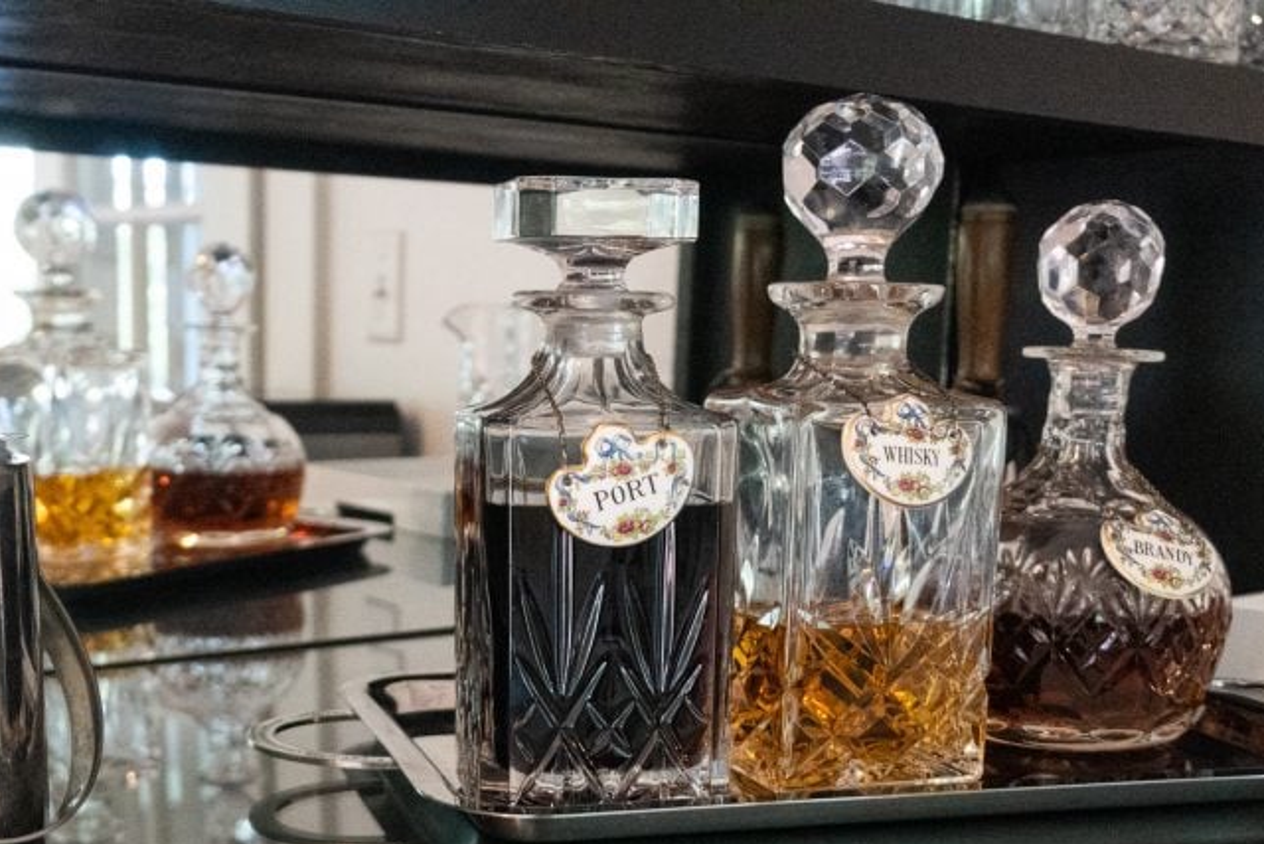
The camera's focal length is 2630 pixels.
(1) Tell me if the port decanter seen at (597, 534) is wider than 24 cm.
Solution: no
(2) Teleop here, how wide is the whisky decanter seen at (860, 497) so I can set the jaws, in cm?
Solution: 9.7
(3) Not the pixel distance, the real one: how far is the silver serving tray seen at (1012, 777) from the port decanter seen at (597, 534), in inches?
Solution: 8.7
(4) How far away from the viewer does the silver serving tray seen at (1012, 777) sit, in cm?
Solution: 105.2
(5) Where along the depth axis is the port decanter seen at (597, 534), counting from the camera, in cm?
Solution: 94.1
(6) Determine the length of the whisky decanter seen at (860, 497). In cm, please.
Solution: 26.9
